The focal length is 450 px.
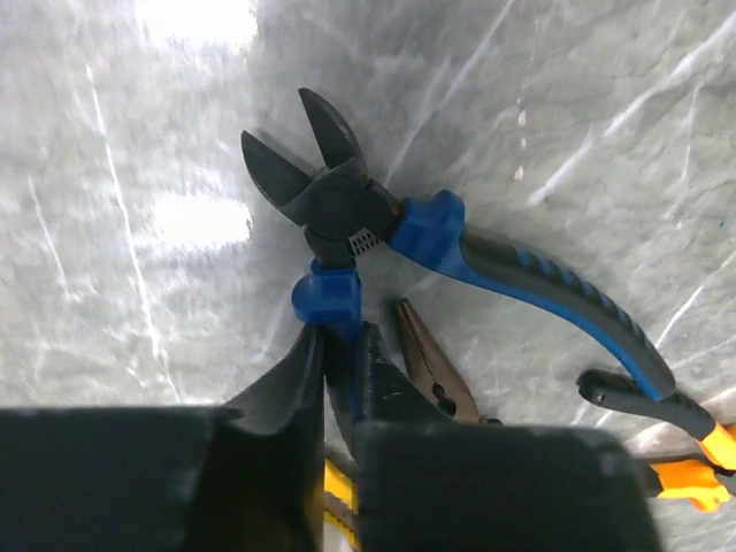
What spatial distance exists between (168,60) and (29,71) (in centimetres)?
3.4

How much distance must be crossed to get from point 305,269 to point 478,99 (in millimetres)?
71

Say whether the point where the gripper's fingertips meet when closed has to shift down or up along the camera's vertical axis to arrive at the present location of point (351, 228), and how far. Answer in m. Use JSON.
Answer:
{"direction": "up", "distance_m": 0.031}

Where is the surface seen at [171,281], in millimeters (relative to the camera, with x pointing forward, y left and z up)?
(140, 61, -1)

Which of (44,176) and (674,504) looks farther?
(674,504)

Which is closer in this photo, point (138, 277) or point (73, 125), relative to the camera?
point (73, 125)

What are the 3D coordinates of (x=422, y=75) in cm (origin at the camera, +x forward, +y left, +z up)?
(12.0, -1.5, 5.5)

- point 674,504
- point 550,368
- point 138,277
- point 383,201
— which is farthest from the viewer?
point 674,504

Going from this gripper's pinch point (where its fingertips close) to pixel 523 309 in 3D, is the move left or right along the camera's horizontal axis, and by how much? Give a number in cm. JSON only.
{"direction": "right", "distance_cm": 6.1}

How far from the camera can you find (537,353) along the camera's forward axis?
0.168 metres

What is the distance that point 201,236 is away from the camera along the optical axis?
0.134 metres

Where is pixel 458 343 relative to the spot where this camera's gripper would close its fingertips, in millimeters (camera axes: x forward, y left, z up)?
(12, -39, -5)

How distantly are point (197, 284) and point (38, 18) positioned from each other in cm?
7.7

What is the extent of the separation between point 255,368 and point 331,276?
55 mm

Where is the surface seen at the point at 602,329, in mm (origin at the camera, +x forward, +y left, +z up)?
(139, -73, -16)

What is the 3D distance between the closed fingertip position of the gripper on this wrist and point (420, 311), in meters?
0.026

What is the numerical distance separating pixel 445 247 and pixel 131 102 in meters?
0.090

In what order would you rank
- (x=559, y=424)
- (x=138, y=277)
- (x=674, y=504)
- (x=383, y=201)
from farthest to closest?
1. (x=674, y=504)
2. (x=138, y=277)
3. (x=383, y=201)
4. (x=559, y=424)

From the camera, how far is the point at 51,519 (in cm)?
2.9

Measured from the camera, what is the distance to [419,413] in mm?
77

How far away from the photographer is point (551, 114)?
0.128 metres

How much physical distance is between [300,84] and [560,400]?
15.2cm

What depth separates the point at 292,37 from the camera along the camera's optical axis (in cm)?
11.3

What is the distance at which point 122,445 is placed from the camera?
0.105ft

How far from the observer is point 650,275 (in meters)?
0.157

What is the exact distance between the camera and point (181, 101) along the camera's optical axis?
0.384 feet

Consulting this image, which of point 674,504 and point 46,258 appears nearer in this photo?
point 46,258
